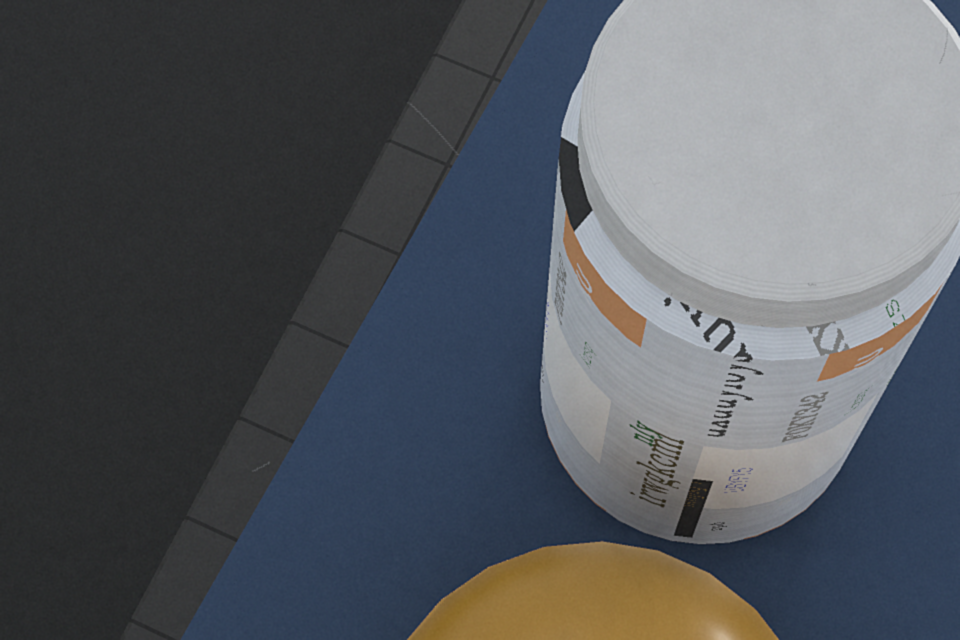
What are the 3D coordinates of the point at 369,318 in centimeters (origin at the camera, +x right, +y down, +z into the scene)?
(-2.4, 0.0, 44.2)

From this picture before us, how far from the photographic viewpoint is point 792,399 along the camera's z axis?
1.090 ft

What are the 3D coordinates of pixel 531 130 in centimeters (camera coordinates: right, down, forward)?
(1.2, -4.3, 45.8)

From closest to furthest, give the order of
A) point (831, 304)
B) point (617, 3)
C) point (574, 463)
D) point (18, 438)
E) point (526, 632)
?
point (831, 304), point (526, 632), point (574, 463), point (617, 3), point (18, 438)

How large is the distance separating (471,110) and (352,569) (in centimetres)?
43.9

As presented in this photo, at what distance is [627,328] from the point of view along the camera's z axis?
32.5 centimetres

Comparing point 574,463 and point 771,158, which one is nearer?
point 771,158

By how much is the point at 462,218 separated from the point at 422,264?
0.014 metres

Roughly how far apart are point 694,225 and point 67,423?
1.190m

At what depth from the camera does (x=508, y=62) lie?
845 millimetres

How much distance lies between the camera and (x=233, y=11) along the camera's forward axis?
156.2 cm

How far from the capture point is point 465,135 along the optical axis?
83.3 cm

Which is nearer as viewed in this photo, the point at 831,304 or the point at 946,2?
the point at 831,304

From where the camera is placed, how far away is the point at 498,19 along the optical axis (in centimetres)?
85.3

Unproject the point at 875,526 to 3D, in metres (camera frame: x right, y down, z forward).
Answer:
(0.083, 0.043, 0.425)

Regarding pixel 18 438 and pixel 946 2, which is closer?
pixel 946 2

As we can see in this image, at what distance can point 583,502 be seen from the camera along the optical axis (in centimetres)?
42.6

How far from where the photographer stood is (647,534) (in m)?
0.424

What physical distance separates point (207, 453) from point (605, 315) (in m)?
1.128

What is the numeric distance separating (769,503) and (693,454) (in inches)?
1.50

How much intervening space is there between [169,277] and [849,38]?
1.205m

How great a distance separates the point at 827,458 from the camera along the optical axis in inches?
15.04

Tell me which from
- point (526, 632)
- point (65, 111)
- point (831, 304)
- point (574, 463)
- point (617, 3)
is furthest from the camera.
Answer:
point (65, 111)
